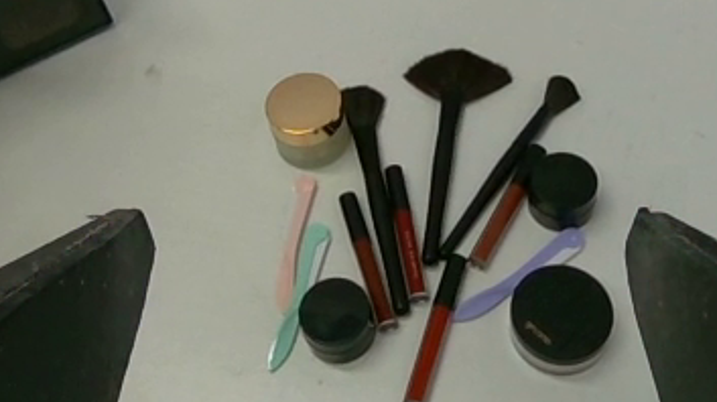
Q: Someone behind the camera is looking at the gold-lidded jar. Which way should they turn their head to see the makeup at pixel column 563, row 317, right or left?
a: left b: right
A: b: right
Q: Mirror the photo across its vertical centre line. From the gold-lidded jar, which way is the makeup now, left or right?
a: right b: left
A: b: left
